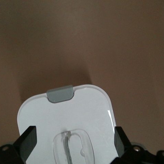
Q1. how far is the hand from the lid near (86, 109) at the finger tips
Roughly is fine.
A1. That's about 16 centimeters.

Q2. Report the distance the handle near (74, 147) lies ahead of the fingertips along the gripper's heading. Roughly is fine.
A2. The handle near (74, 147): 16 centimeters.

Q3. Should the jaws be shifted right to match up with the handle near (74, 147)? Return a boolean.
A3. False

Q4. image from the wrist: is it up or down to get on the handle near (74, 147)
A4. Head down to aim at the handle near (74, 147).

